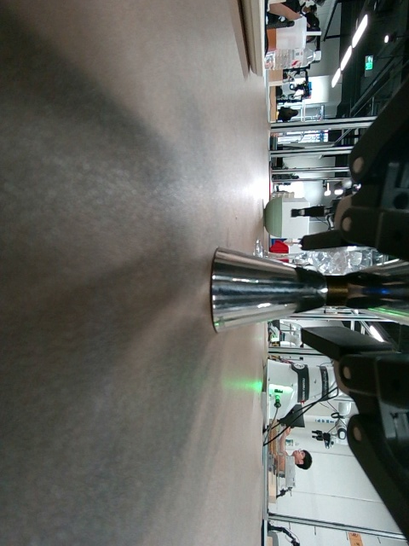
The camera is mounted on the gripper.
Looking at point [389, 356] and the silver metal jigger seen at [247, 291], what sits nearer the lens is point [389, 356].
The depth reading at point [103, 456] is 5.2 centimetres.
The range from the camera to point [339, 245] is 12.6 centimetres.
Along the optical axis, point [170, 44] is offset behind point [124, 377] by 2.5 centimetres.
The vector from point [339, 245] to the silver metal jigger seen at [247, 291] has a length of 4.1 centimetres.
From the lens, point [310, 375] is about 110.0 centimetres away.
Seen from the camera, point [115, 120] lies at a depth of 5.6 centimetres.
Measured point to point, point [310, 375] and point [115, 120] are 116.6 centimetres apart.
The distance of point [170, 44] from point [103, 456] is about 9.5 centimetres.
